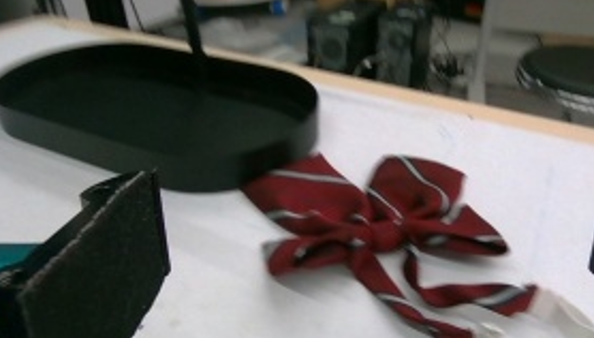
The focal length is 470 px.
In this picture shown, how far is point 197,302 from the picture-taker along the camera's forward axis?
238 mm

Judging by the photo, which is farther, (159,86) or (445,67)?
(445,67)

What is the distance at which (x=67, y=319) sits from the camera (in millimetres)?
63

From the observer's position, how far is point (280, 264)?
0.817 feet

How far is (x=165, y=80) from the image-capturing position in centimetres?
47.4

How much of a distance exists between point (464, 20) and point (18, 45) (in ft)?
8.76

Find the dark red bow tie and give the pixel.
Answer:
(374,221)

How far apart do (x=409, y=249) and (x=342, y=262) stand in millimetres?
36

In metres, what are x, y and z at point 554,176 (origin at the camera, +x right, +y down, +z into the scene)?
(0.180, 0.005, 0.312)

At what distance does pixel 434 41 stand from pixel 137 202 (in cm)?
256.1

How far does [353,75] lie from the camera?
1.72 meters

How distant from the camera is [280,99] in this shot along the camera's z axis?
1.381ft

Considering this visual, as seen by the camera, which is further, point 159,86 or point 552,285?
point 159,86

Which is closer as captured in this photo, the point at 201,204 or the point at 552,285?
the point at 552,285

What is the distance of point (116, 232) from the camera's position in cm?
7.5

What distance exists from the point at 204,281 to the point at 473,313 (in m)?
0.14

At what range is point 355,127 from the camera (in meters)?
0.38

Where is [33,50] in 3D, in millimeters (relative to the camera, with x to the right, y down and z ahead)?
(-312, -141, 570)
